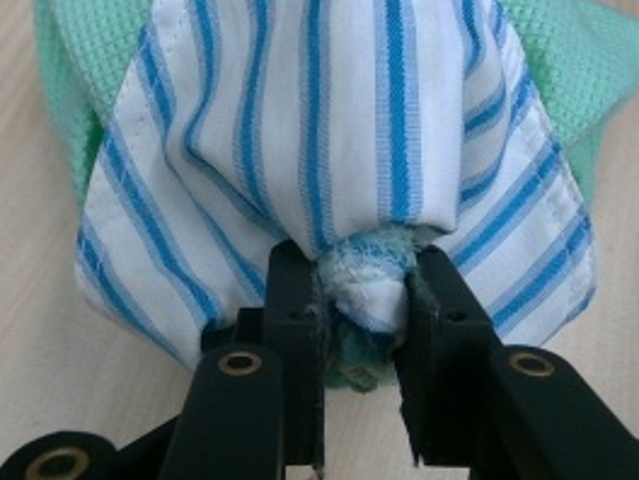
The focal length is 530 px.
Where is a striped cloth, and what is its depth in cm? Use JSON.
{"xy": [330, 122], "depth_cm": 8.4}
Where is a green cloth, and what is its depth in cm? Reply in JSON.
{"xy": [591, 47], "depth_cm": 11.2}
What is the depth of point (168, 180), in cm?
9.9
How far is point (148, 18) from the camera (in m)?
0.098
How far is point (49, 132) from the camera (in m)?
0.166
